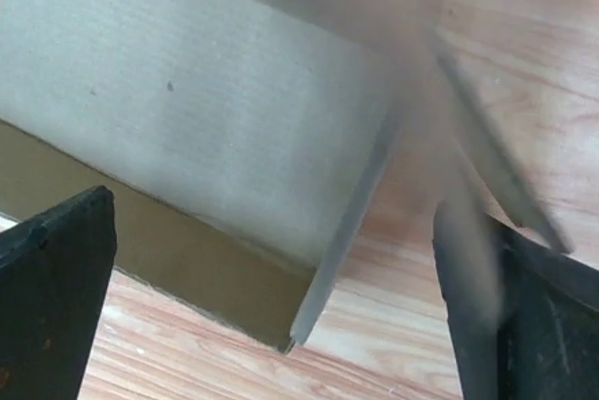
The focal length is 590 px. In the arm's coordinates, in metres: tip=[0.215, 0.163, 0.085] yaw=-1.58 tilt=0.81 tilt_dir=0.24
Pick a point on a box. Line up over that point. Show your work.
Box: pixel (146, 84)
Spot straight below the gripper: (330, 161)
Error right in the picture ≈ -0.074 m
Error up in the picture ≈ 0.028 m
Picture right, in the arm's axes = (cos(yaw), sin(yaw)) = (cos(-1.58), sin(-1.58)) = (-0.009, -1.000)
Picture up, in the arm's axes = (-sin(yaw), cos(yaw)) = (1.000, -0.009)
Move = error right × picture right + error up × picture up = -0.074 × (-0.009, -1.000) + 0.028 × (1.000, -0.009) = (0.029, 0.074) m
Goal = tip + move = (0.215, 0.163) + (0.029, 0.074) = (0.244, 0.237) m
Length of the move = √(0.029² + 0.074²) = 0.079 m
Lined up already (within 0.02 m)? 0.079 ≥ 0.02, so no
